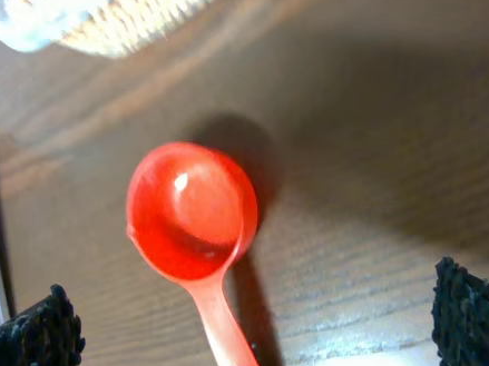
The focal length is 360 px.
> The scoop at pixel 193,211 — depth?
It's 19.5 centimeters away.
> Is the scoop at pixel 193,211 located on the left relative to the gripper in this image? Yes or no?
yes
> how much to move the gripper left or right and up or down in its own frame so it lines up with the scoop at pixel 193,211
Shift 2.7 centimeters left and 2.3 centimeters down.
